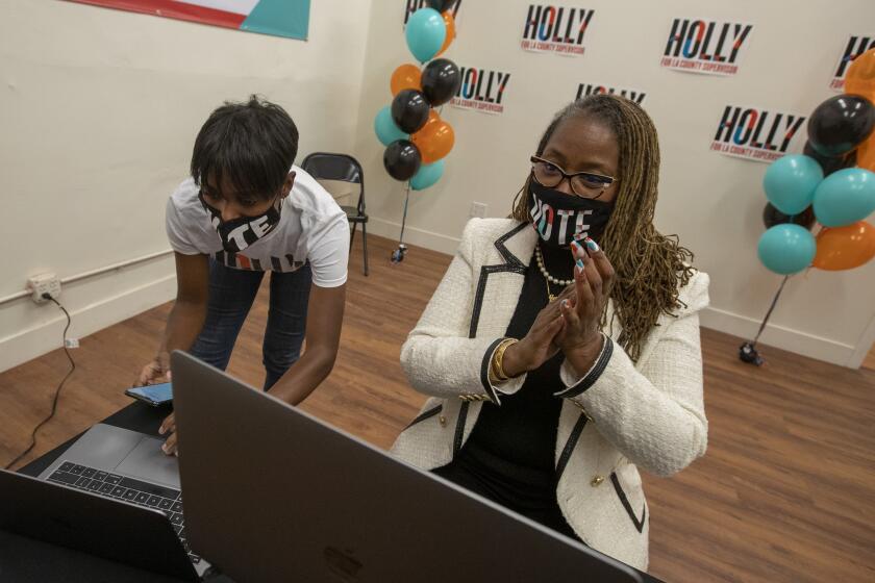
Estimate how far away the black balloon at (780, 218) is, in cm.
305.9
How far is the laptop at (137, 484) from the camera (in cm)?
78.6
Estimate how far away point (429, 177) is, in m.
3.79
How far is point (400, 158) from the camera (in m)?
3.44
